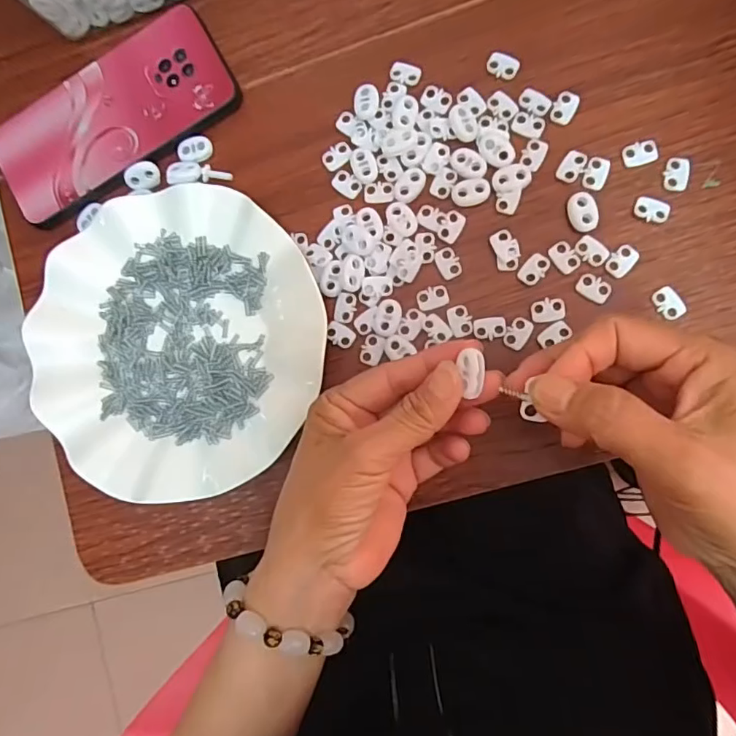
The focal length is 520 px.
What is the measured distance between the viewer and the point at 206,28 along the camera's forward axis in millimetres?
347

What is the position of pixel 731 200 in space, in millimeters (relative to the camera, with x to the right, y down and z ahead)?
(208, -96, 305)

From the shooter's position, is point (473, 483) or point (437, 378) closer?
point (437, 378)

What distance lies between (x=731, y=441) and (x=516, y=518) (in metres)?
0.233

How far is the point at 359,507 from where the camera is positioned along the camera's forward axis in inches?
8.78

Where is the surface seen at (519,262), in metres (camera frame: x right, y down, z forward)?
(0.090, -0.062, 0.314)

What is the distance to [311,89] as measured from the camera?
339 mm

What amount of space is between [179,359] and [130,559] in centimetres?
13.1

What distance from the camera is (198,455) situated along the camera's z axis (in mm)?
313

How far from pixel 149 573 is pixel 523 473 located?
0.242 m

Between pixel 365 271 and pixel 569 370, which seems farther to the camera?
pixel 365 271

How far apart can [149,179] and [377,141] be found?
150 mm

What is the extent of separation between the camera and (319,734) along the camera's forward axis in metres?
0.273

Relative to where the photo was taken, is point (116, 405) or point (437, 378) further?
point (116, 405)

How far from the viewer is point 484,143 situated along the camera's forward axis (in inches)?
12.42

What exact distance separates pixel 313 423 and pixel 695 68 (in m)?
0.303

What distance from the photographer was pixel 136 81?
34.3 centimetres

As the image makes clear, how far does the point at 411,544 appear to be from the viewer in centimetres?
40.0

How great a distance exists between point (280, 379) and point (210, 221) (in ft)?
0.351

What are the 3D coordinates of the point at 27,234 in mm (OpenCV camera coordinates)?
(-236, -92, 361)

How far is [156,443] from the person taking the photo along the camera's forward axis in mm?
324
